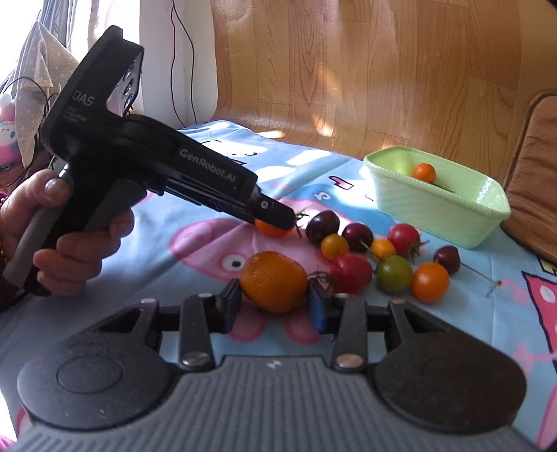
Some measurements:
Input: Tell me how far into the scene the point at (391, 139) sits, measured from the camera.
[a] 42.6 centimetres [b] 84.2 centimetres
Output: a
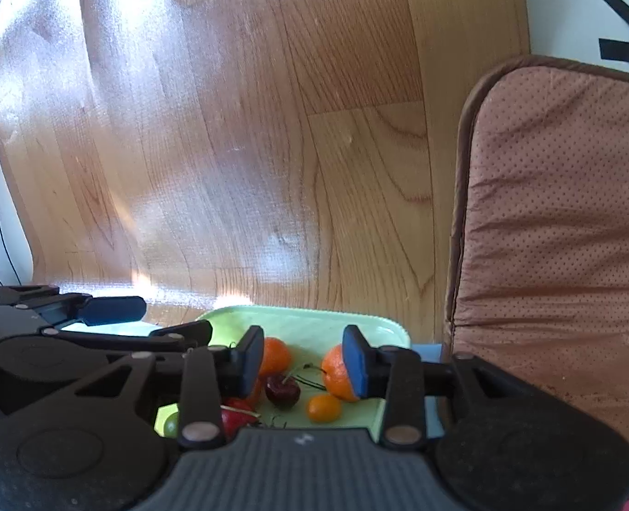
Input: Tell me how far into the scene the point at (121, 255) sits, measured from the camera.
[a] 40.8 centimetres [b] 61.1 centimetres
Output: a
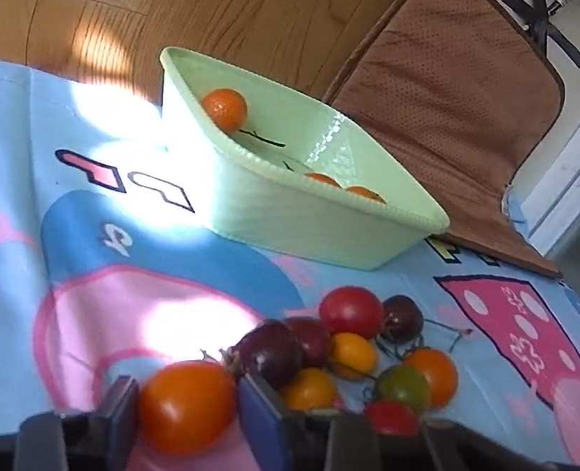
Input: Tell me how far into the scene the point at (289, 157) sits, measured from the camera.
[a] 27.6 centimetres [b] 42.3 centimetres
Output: b
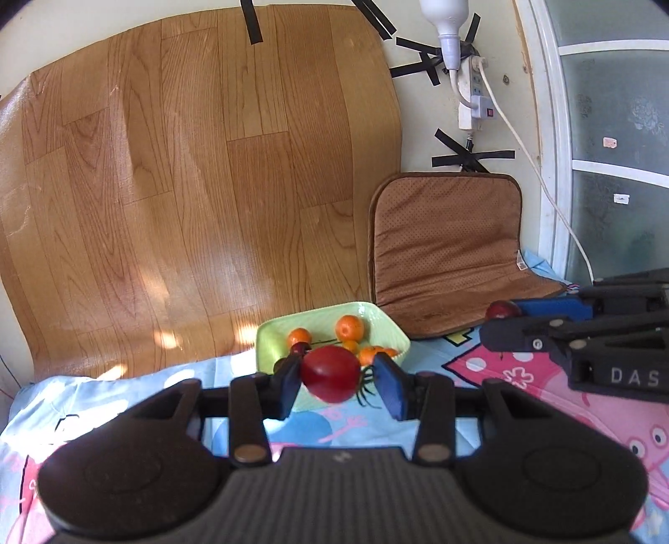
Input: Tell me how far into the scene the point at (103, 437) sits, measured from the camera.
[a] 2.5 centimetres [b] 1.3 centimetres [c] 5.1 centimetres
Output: c
